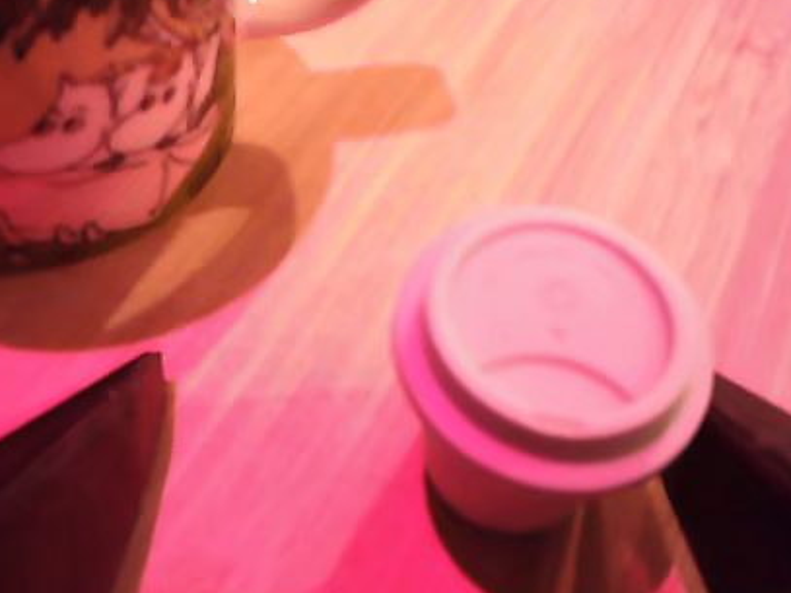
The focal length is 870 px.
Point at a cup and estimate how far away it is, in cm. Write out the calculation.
Location: (554, 352)
Endpoints: (476, 220), (612, 491)
Size in the image = √((612 - 476)² + (491 - 220)²) = 303 px
True size ≈ 3.3 cm
Depth = focal length × true size / size in the image = 870 × 3.3 / 303 = 9.5 cm
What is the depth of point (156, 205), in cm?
14.8
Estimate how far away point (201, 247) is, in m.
0.153
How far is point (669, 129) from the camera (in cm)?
17.3
